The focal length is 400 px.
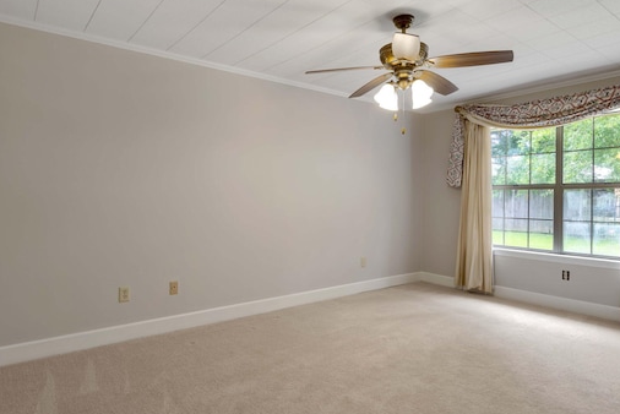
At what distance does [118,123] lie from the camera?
327 centimetres

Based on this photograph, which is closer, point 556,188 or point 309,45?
point 309,45

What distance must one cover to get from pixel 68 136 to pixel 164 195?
32.9 inches

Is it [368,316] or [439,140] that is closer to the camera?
[368,316]

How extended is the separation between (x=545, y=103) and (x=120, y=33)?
414cm

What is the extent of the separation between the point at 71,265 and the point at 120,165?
0.84m

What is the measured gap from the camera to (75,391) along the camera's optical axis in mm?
2472

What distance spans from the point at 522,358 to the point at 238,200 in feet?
9.05

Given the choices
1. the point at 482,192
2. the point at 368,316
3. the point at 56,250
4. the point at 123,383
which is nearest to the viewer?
the point at 123,383

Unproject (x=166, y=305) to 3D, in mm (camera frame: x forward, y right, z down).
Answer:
(3544, -1253, 860)

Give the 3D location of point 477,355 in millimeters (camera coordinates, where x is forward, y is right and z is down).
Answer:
(2986, 1261, 1120)

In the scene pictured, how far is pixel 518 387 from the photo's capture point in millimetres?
2477

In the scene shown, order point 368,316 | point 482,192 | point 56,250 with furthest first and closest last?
point 482,192
point 368,316
point 56,250

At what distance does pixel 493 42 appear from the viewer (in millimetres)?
3055

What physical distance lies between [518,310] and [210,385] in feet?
10.7

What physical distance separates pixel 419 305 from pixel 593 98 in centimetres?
272

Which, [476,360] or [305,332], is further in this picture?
[305,332]

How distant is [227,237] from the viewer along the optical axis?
388cm

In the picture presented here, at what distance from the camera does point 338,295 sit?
4.72 m

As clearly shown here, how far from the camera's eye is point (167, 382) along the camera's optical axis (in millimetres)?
2587

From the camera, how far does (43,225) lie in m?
2.99

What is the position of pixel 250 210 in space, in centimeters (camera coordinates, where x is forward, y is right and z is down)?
(402, -59, 3)

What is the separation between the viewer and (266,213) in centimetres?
414
